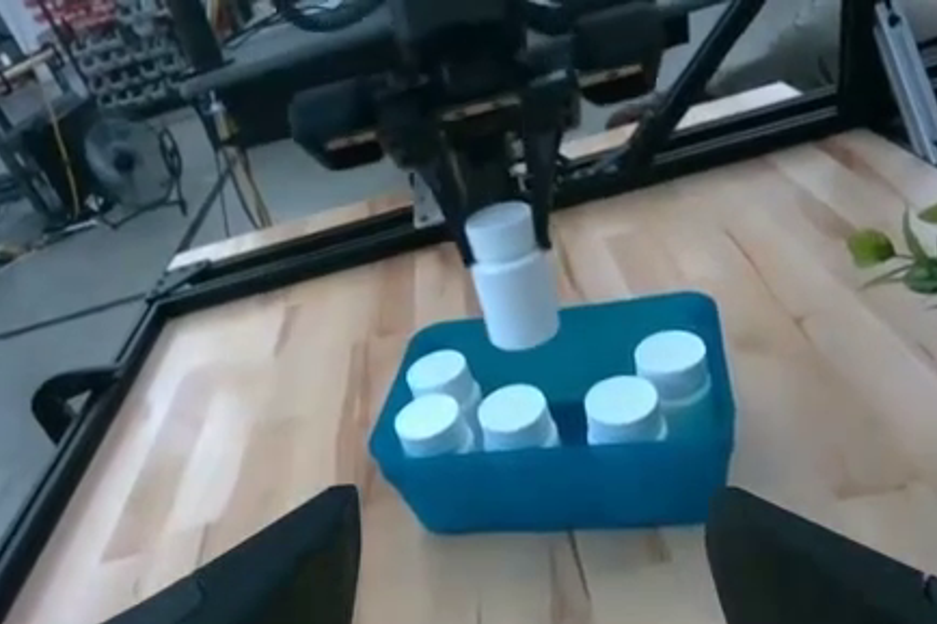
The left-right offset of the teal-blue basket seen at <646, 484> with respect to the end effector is 7.4 centimetres right.
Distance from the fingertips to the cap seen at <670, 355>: 26.5 centimetres.
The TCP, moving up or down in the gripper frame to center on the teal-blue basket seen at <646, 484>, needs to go 10.1 centimetres down.
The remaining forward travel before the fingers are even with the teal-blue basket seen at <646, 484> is 20.9 centimetres.
